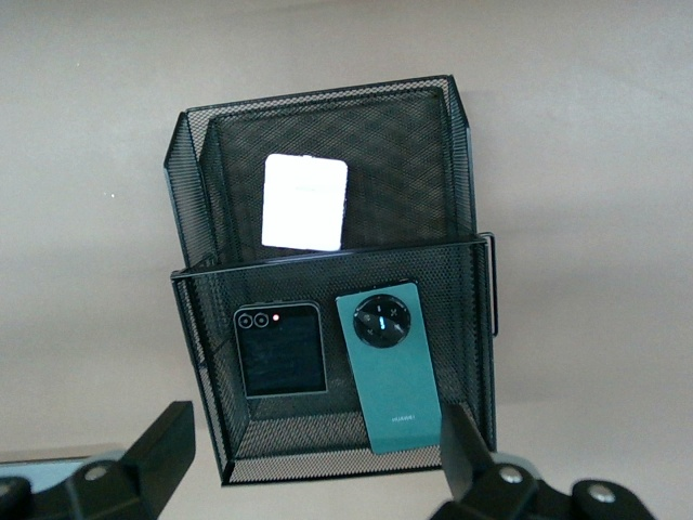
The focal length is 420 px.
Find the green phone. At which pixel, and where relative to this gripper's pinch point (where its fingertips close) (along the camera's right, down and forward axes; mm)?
[396,384], offset (52, 46, 199)

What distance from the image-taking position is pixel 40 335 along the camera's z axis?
511 mm

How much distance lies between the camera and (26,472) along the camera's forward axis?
0.55 meters

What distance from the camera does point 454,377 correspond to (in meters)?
0.50

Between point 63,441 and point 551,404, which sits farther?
point 63,441

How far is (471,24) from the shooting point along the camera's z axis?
0.42 m

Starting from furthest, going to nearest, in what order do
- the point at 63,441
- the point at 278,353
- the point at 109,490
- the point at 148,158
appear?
the point at 63,441
the point at 148,158
the point at 278,353
the point at 109,490

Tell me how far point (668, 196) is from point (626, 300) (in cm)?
12.2

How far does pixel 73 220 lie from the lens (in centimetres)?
47.7

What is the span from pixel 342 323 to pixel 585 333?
315 millimetres

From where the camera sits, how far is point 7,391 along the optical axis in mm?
531

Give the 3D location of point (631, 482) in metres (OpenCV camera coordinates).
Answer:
(0.363, 0.284, 0.533)

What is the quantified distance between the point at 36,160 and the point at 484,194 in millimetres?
498

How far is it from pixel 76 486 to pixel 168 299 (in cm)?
42.2

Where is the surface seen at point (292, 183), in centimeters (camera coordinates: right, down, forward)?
(-5.1, -7.0, 37.8)

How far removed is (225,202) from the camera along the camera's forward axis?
457 mm

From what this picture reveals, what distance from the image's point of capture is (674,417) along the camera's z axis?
0.51 metres

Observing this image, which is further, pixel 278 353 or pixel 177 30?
pixel 177 30
